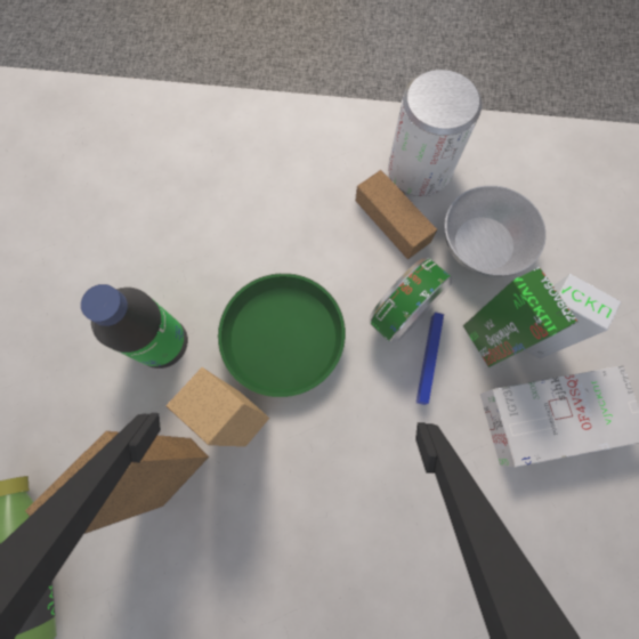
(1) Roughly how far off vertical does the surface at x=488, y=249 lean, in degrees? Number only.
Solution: 90
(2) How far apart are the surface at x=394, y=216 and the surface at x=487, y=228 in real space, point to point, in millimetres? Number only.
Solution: 108
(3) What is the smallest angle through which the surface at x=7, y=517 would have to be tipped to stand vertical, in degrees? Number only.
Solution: 52
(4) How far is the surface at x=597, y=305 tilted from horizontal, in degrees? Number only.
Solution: 0
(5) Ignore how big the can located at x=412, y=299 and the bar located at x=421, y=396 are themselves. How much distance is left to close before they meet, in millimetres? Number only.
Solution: 6
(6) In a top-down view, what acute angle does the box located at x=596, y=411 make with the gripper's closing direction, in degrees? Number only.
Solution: 12
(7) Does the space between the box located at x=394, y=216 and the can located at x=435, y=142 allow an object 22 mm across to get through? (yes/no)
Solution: No
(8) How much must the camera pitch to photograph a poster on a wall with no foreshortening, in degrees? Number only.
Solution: 74
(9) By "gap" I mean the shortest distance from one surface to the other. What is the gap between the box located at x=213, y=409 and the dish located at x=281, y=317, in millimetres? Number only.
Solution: 7
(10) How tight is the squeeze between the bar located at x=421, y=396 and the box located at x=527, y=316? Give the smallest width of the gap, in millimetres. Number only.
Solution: 24
